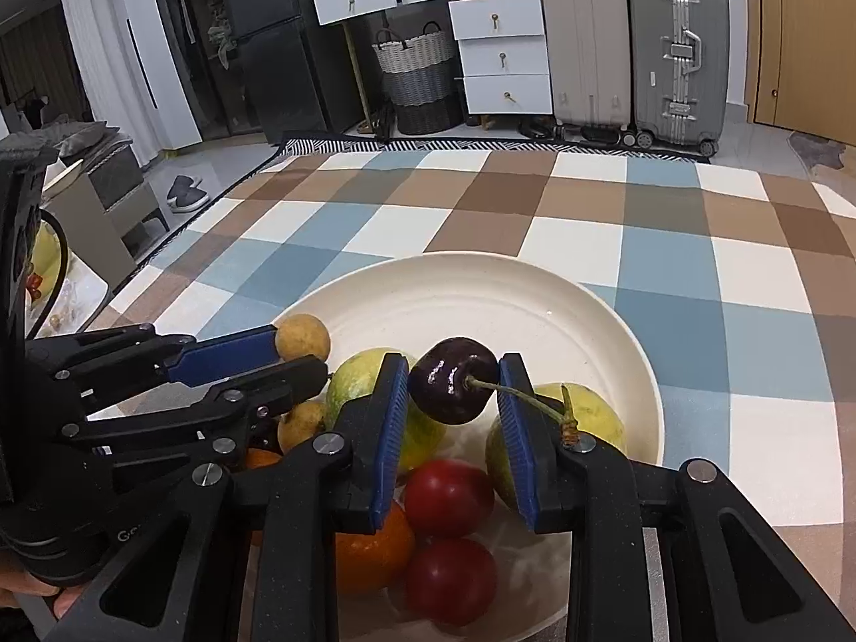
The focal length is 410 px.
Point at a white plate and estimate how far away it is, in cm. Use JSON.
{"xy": [407, 304], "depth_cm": 23.8}
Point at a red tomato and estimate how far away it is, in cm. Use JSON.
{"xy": [452, 576], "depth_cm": 10.4}
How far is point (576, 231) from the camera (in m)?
0.29
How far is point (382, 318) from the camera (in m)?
0.23
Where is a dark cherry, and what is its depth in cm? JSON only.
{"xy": [440, 390], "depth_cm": 11.4}
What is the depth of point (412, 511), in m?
0.12
